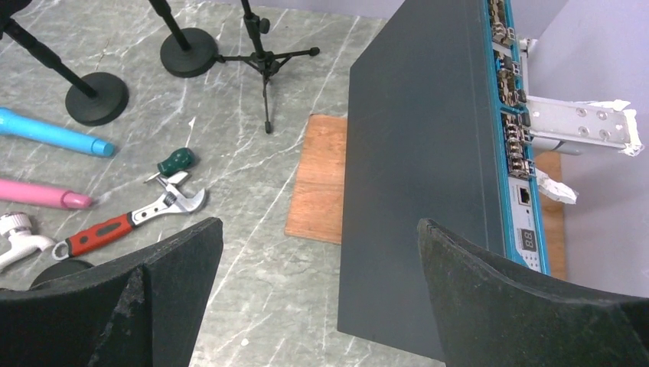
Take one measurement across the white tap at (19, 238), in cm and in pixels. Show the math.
Real size: about 7.3 cm
Endpoints: (7, 213), (27, 255)
Apparent size = sqrt((27 - 7)^2 + (255 - 213)^2) = 47 px
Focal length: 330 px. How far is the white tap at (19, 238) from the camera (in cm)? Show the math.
Depth = focal length * real size / apparent size = 330 * 7.3 / 47 = 51.3 cm
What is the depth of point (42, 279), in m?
0.503
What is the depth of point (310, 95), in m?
0.622
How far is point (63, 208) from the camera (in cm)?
54.9
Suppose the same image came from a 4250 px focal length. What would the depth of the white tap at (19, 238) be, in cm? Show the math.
Depth = focal length * real size / apparent size = 4250 * 7.3 / 47 = 660.1 cm
